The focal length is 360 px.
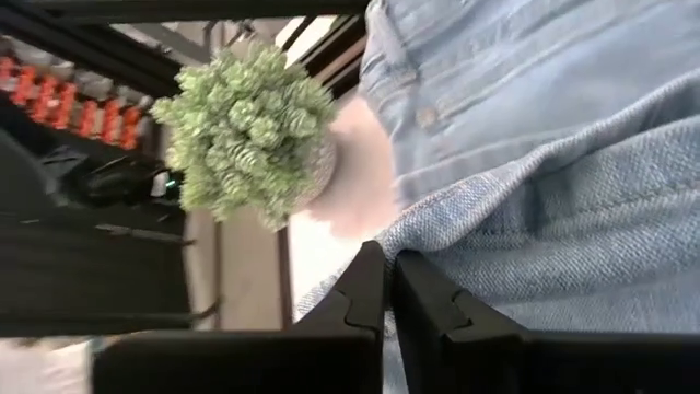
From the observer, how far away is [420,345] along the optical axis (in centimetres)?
7.2

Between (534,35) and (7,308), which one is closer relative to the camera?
(534,35)

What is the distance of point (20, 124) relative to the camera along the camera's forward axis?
0.42 m

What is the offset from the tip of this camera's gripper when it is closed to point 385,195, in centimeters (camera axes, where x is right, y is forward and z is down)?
(1.7, 18.1, -2.1)

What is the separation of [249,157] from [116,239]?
203.2 cm

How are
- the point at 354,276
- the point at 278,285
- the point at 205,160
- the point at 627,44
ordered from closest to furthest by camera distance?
the point at 354,276 < the point at 627,44 < the point at 205,160 < the point at 278,285

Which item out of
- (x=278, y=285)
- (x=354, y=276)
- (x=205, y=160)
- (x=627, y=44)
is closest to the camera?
(x=354, y=276)

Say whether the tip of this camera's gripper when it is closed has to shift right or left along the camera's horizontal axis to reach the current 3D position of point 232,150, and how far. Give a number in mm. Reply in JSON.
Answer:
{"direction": "left", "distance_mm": 92}

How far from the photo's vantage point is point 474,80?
0.23 metres

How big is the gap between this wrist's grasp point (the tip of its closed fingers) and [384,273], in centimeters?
2.6

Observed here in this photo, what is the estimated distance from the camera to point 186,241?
84.41 inches

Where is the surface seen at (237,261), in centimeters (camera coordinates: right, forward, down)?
(-59.3, 184.4, 32.5)

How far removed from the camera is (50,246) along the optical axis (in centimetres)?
164.8

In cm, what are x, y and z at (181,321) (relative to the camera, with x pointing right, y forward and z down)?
(-86.9, 179.3, 62.4)

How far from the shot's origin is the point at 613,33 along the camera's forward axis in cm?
18.7

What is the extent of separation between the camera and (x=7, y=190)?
1630 millimetres

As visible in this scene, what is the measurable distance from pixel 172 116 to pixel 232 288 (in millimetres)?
1703

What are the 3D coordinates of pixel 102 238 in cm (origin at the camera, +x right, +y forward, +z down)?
(-129.9, 182.9, 20.6)

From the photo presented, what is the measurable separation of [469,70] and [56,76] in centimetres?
335.9

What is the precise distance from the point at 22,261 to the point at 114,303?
409mm

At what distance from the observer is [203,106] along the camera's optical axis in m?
0.25

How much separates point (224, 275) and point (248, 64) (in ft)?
5.96

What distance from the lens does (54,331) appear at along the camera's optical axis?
1.46m

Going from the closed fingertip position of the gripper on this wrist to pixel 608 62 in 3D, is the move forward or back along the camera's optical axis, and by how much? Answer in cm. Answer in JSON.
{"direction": "forward", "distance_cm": 7.6}

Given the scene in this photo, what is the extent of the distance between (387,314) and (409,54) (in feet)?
0.71

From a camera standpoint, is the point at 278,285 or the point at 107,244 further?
the point at 107,244

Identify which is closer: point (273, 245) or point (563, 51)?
point (563, 51)
